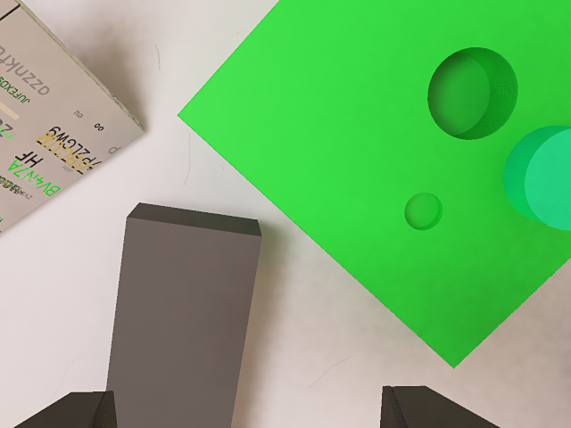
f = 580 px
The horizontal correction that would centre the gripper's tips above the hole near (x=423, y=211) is 3.2 inches.
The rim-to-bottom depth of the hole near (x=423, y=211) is 0.2 inches.
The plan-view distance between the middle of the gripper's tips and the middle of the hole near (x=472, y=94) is 4.6 inches.
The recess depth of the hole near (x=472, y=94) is 1.0 inches.
